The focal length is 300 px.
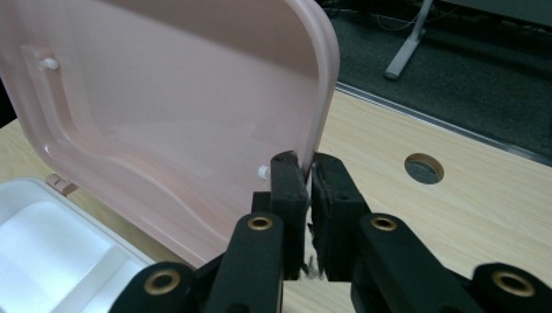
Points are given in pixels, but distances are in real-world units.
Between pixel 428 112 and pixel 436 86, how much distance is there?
0.212 meters

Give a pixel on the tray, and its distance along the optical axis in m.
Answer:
[43,261], 0.307 m

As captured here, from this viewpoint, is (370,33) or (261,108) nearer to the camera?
(261,108)

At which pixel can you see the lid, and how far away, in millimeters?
[157,97], 199 millimeters

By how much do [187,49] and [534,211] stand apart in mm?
416

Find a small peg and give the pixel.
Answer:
(261,171)

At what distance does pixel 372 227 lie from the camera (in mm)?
71

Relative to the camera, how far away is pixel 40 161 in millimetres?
395

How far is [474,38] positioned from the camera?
5.716 feet

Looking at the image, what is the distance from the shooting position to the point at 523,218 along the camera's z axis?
0.341m

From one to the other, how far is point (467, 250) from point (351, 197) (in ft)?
1.032

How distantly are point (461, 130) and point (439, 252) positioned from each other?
1.204 metres

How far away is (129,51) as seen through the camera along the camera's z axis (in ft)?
0.642

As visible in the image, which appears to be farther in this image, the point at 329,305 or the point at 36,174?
the point at 36,174

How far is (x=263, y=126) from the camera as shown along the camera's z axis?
0.550 feet

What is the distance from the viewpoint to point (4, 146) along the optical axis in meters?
0.412

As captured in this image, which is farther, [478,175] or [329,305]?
[478,175]

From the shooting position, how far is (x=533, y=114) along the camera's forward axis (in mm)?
1368

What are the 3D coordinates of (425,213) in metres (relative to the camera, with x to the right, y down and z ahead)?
(0.174, 0.067, 0.344)

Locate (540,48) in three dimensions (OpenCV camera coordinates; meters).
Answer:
(1.508, -0.616, 1.683)
